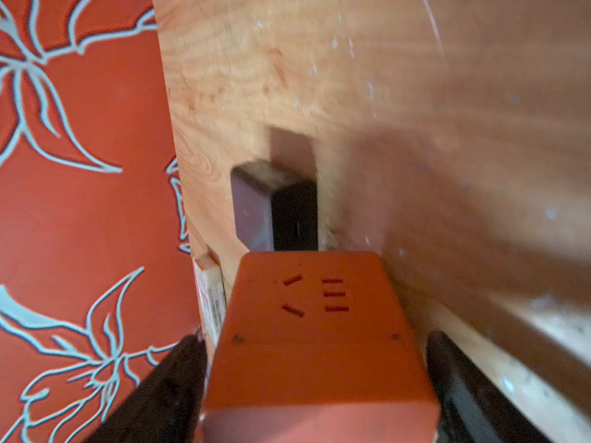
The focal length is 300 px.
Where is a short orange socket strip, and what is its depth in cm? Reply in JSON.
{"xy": [320, 380], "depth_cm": 7.2}
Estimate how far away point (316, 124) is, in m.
0.145
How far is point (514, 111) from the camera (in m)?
0.076
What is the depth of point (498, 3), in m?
0.074
